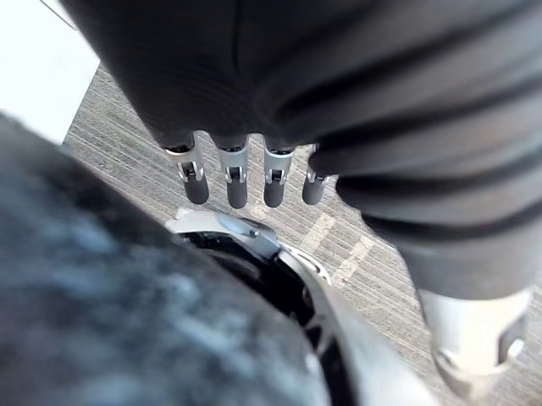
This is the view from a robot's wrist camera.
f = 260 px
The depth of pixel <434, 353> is twelve centimetres.
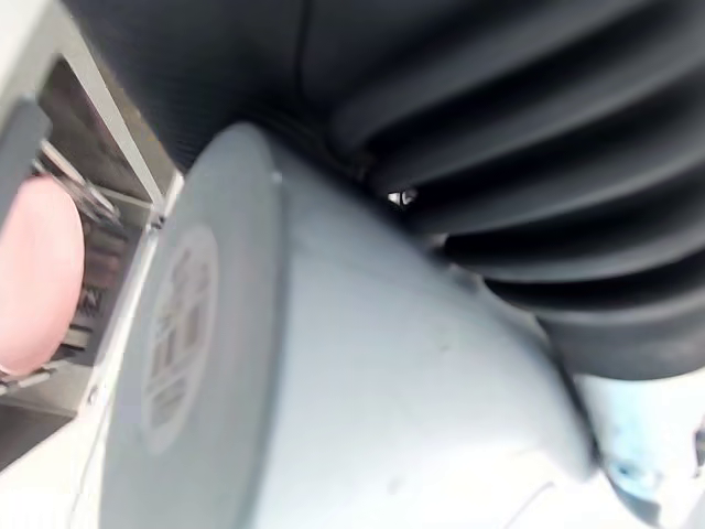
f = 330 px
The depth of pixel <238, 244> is six centimetres.
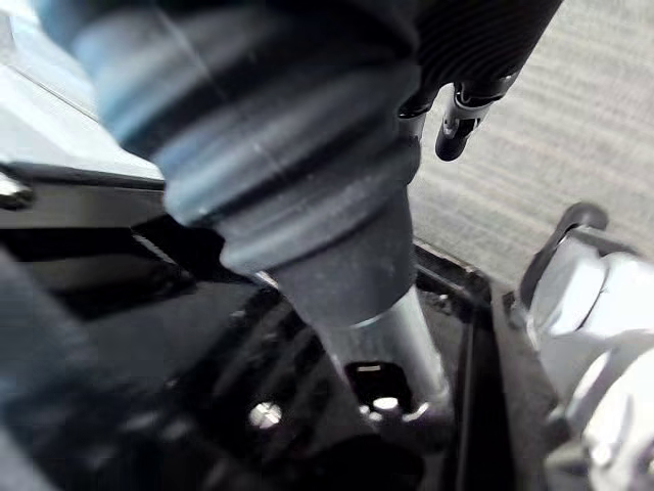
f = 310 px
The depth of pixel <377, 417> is nine centimetres.
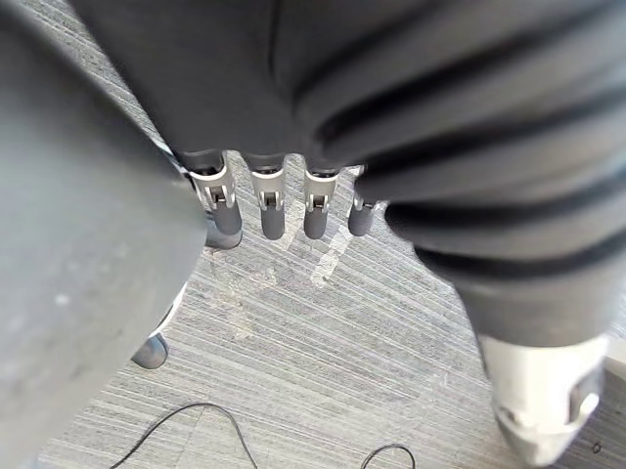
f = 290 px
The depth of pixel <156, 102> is seven centimetres.
